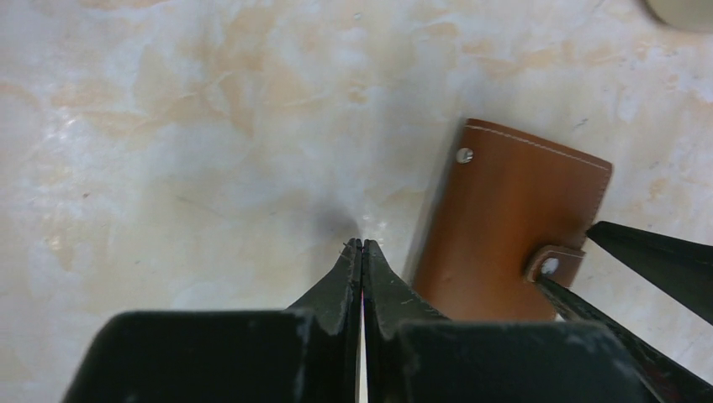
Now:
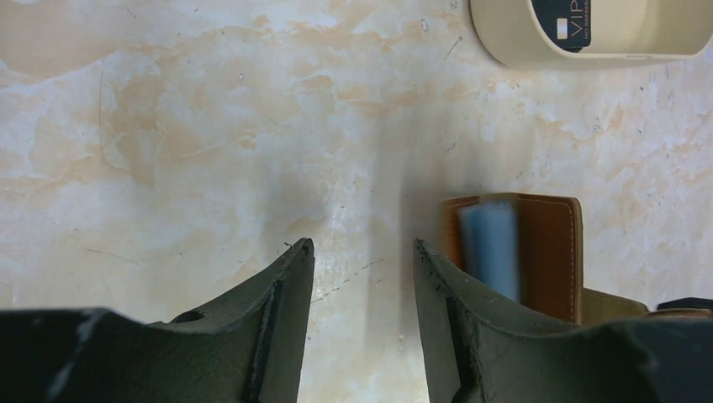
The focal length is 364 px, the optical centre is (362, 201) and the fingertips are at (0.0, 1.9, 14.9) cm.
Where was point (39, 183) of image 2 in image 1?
[139, 121]
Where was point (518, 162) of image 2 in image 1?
[656, 149]
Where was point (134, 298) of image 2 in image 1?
[224, 256]
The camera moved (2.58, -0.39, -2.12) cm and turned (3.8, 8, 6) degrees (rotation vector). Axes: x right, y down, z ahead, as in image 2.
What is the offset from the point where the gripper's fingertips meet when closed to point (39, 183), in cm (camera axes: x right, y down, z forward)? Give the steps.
In image 1: (139, 121)
Lens distortion: small, but the parallax is too slight for a reliable depth
Estimated depth ~ 13.3 cm
Right of the camera ~ -12.0 cm
Down from the camera ~ -0.7 cm
From the fingertips = (right, down, depth) - fingertips = (-12.0, -0.7, 13.3) - (0.0, 1.9, 14.9) = (-12.0, -2.6, -1.6) cm
Is that point where the fingertips would close? no
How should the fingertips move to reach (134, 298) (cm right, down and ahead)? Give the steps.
In image 1: (224, 256)
Lens distortion: small
Without the rotation = (224, 256) rotated by (-3.8, -8, -6) degrees = (168, 304)
Parallax in x = 168 - 134 = 34 px
Pixels from centre = 168 - 362 = -194 px
Depth = (focal length * move right - pixels from centre * move ahead) / parallax = (364 * 2.58 - (-194) * (-2.12)) / 34 = (939.12 - 411.28) / 34 = 527.84 / 34 = 15.5 cm
Right of the camera = (x - centre x) * depth / focal length = (134 - 362) * 15.5 / 364 = -9.7 cm
Down from the camera = (y - centre y) * depth / focal length = (298 - 201) * 15.5 / 364 = 4.1 cm
From the fingertips = (right, down, depth) - fingertips = (-9.7, 4.1, 15.5) - (0.0, 1.9, 14.9) = (-9.7, 2.2, 0.6) cm
Is that point where the fingertips would close? no
